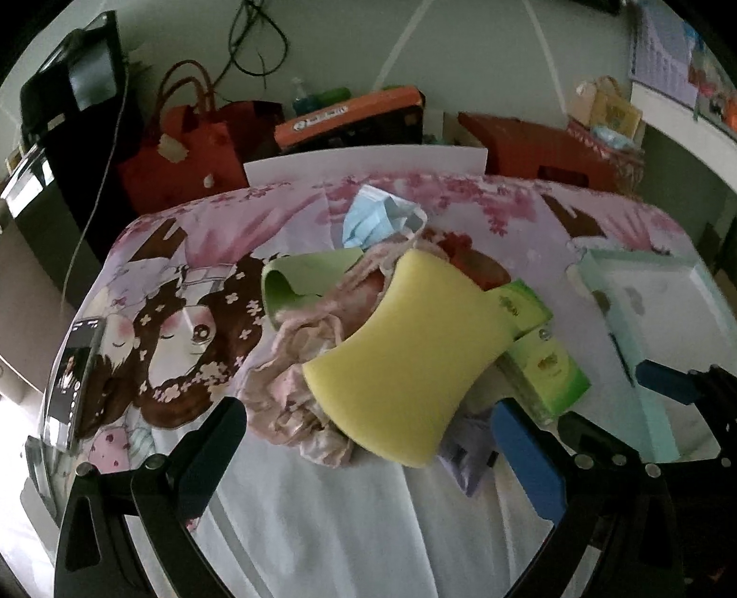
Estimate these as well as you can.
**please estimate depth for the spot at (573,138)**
It's roughly 53.9 cm from the lens.

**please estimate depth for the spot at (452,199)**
It's roughly 35.8 cm from the lens.

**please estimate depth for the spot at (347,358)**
It's roughly 12.2 cm from the lens.

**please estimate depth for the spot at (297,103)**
It's roughly 55.9 cm from the lens.

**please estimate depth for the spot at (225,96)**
It's roughly 53.0 cm from the lens.

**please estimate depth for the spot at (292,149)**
It's roughly 41.5 cm from the lens.

